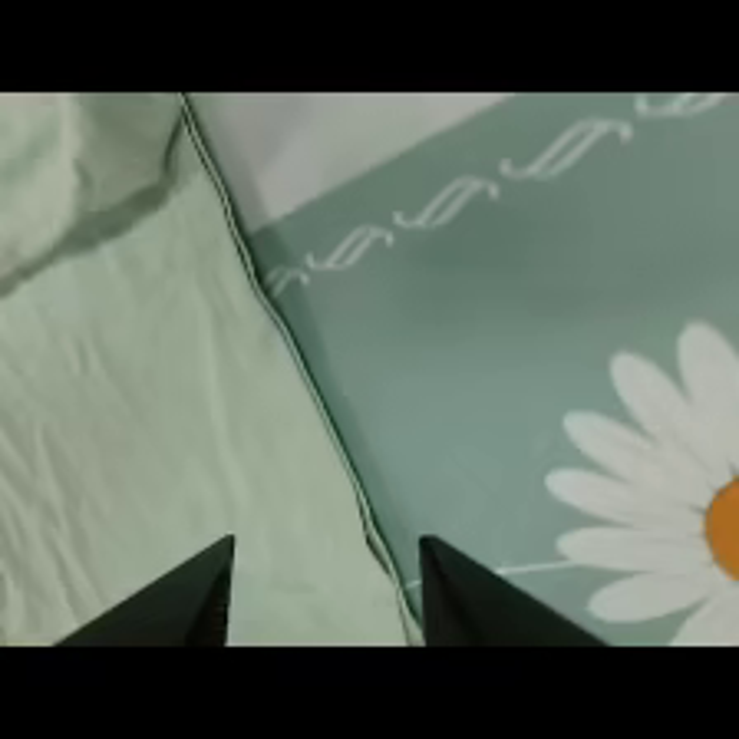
**Answer this for the image: the surface at column 305, row 496 closer to the camera than the surface at column 456, row 480?**
No

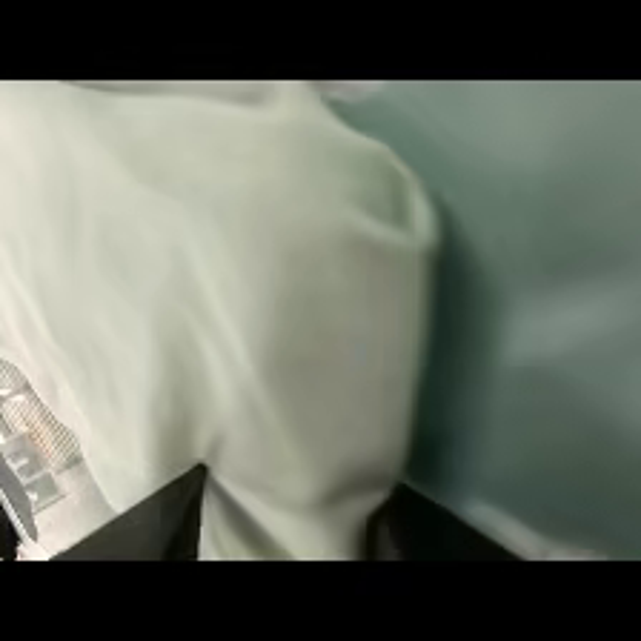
**Answer this for the image: the surface at column 550, row 101 closer to the camera than the surface at column 530, row 402?**
Yes

